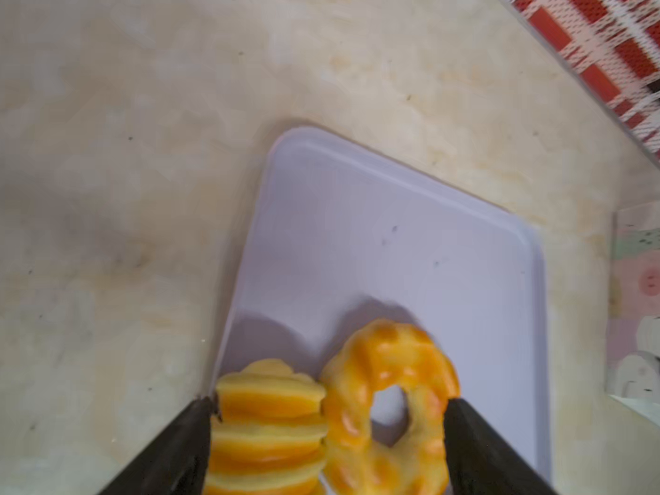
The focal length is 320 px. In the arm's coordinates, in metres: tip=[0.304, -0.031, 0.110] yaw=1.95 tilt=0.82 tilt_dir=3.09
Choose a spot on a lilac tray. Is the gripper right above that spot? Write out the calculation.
Lilac tray: at (366, 243)
Spot straight below the gripper: (267, 385)
Gap right in the picture: about 0.078 m
Gap up in the picture: about 0.081 m
Picture right, in the arm's axes = (cos(yaw), sin(yaw)) = (cos(1.95), sin(1.95)) = (-0.370, 0.929)
Picture up, in the arm's axes = (-sin(yaw), cos(yaw)) = (-0.929, -0.370)
Move = gap right * picture right + gap up * picture up = 0.078 * (-0.370, 0.929) + 0.081 * (-0.929, -0.370) = (-0.104, 0.042) m
Goal = tip + move = (0.304, -0.031) + (-0.104, 0.042) = (0.200, 0.011) m
Distance to move = sqrt((-0.104)^2 + 0.042^2) = 0.112 m
Lined up (within 0.02 m)? 0.112 >= 0.02, so no
